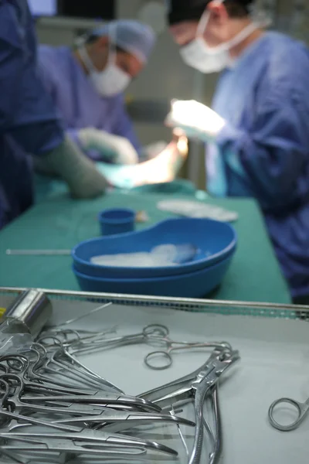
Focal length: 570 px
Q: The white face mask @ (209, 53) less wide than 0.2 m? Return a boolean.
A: true
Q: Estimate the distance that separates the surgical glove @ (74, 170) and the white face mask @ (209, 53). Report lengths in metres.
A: 0.53 m
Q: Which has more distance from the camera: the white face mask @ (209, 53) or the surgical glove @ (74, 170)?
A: the white face mask
